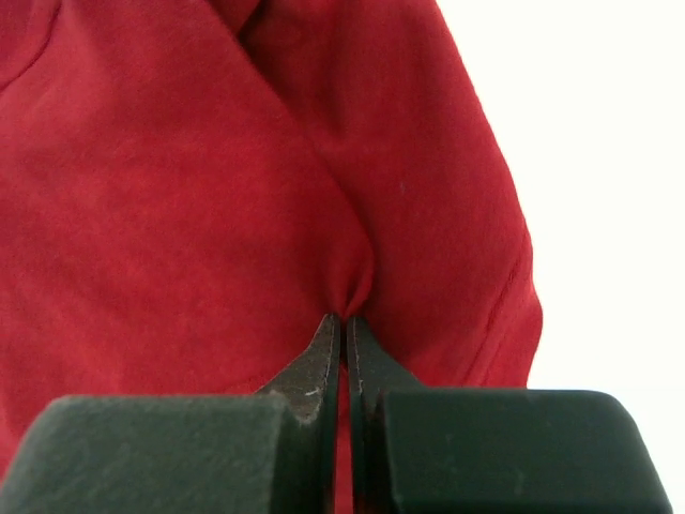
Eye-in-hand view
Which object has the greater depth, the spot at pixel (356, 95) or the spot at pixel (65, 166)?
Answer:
The spot at pixel (65, 166).
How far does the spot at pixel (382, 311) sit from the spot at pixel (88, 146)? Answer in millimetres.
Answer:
114 millimetres.
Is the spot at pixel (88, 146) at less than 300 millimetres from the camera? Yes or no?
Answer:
Yes.
